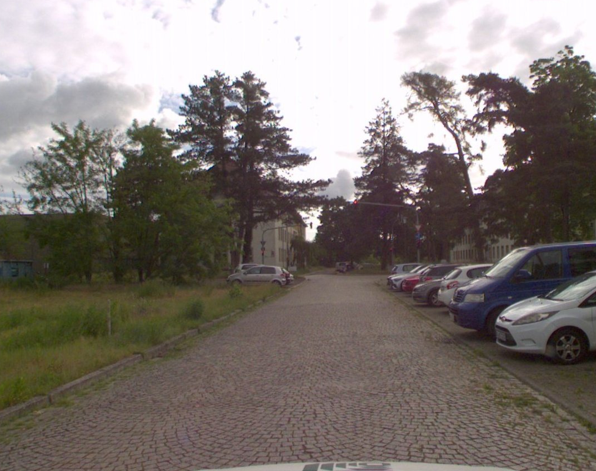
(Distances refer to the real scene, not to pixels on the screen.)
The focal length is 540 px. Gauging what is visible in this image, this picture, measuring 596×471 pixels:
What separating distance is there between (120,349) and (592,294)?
8.07 metres

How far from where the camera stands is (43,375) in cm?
753

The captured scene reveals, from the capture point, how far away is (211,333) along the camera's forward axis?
13366 mm

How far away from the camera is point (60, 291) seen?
99.9ft

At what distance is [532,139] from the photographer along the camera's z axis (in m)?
33.6

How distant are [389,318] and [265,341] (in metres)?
5.01

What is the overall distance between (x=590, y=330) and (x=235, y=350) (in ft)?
20.1

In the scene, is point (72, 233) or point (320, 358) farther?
point (72, 233)

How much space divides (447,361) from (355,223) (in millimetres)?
69692

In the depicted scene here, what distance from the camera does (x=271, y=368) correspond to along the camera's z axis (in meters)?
7.86

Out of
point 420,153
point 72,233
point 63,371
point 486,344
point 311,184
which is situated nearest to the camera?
point 63,371

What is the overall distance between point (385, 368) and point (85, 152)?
30477 millimetres

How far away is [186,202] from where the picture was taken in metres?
34.8

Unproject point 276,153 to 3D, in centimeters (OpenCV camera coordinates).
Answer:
(-198, -851, 5765)

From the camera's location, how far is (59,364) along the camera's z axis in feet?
27.9

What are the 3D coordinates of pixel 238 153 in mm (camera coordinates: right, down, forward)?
(-5161, -7335, 50403)

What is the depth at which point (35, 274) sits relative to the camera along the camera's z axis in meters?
31.8

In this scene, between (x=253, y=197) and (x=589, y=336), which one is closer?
(x=589, y=336)

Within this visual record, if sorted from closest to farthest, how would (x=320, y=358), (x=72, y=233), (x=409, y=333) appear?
(x=320, y=358), (x=409, y=333), (x=72, y=233)

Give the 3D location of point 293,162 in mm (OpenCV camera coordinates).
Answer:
(-168, -7280, 55496)

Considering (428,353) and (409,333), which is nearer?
(428,353)

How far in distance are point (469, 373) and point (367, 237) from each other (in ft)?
226

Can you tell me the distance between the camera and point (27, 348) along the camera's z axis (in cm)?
932
